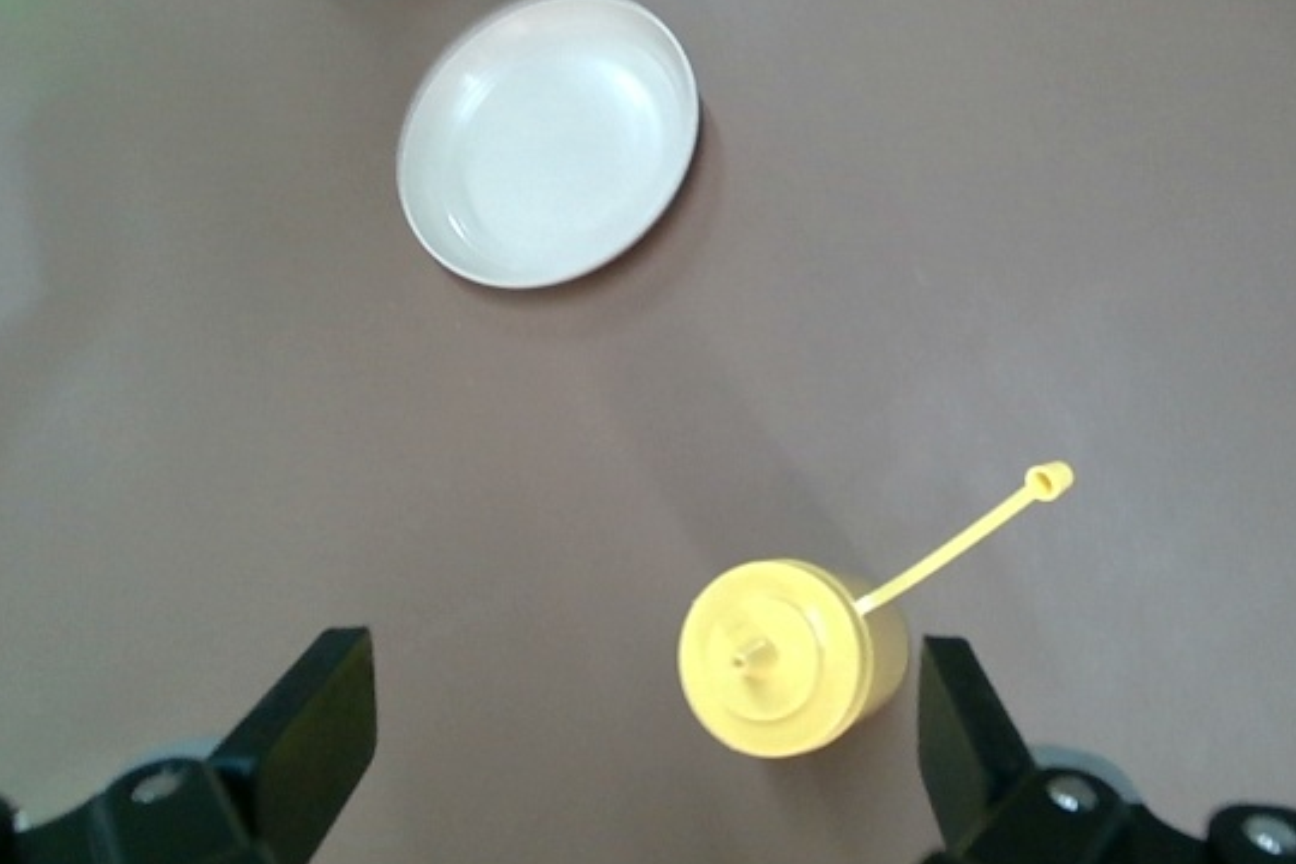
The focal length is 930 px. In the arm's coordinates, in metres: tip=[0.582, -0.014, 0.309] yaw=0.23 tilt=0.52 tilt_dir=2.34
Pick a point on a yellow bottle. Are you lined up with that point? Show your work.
Yellow bottle: pixel (786, 658)
Where the gripper would land: (806, 642)
Offset right in the picture ≈ -0.006 m
Offset up in the picture ≈ -0.005 m
Picture right, in the arm's axes = (cos(yaw), sin(yaw)) = (cos(0.23), sin(0.23)) = (0.974, 0.228)
Picture up, in the arm's axes = (-sin(yaw), cos(yaw)) = (-0.228, 0.974)
Move = offset right × picture right + offset up × picture up = -0.006 × (0.974, 0.228) + (-0.005) × (-0.228, 0.974) = (-0.005, -0.006) m
Goal = tip + move = (0.582, -0.014) + (-0.005, -0.006) = (0.577, -0.020) m
Length of the move = √((-0.005)² + (-0.006)²) = 0.008 m
Lined up (within 0.02 m)? 0.008 < 0.02, so yes
